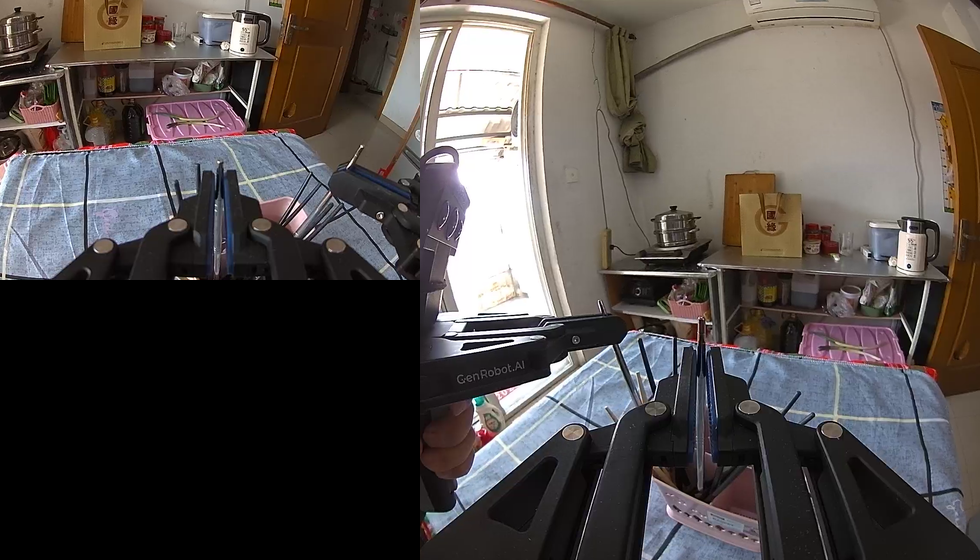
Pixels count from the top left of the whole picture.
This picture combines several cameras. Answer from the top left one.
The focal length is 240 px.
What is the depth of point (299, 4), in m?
1.202
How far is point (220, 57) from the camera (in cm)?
118.0
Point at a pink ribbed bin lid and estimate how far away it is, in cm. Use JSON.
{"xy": [209, 110], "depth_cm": 148.4}
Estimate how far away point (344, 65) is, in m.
1.711
